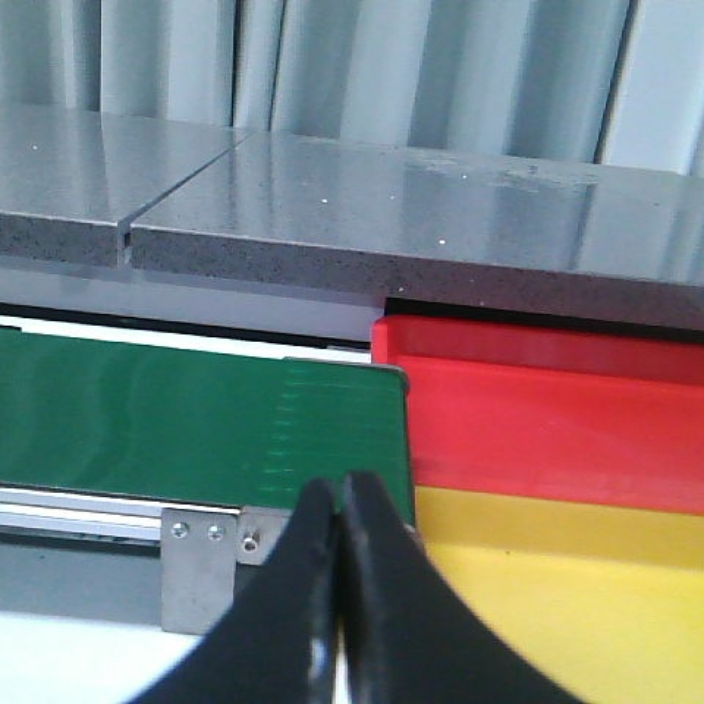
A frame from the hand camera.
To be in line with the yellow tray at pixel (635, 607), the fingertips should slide 5.8 inches to the right.
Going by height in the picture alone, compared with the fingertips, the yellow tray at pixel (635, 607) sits lower.
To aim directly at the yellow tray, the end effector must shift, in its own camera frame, down.
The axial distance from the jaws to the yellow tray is 7.9 inches.
